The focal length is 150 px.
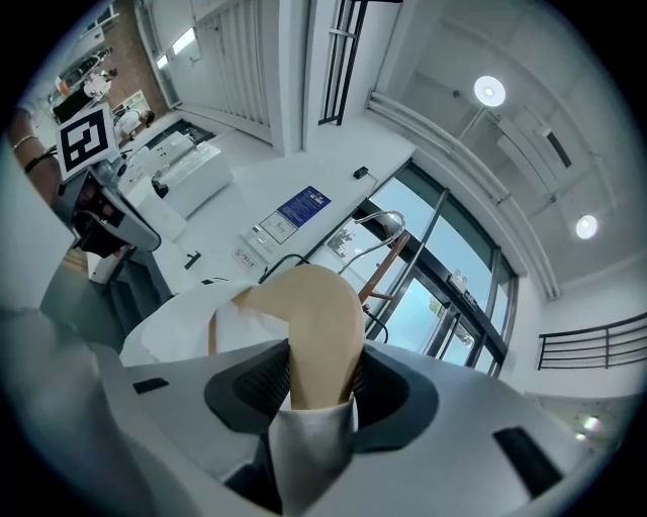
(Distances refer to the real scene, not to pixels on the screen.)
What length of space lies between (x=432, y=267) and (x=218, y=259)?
2307mm

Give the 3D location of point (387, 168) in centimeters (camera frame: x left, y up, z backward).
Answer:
(-84.7, 124.5, -178.6)

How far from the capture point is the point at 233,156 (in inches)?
60.73

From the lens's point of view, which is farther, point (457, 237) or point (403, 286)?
point (457, 237)

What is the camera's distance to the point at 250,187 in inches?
55.25

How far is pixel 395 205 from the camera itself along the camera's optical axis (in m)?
2.06

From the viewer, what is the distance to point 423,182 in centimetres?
241.7

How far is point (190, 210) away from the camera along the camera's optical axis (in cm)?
118.3

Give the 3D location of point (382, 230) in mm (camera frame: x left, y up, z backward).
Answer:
(-714, 366, -1794)

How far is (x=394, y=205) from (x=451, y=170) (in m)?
1.60

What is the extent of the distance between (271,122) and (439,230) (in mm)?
2725

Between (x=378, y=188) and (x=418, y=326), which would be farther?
(x=378, y=188)

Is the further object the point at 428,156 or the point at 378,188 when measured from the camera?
the point at 428,156

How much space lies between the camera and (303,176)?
1517 mm

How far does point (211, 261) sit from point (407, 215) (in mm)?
2469

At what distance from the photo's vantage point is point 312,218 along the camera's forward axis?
135.9 centimetres

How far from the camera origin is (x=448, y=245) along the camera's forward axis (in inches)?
78.49
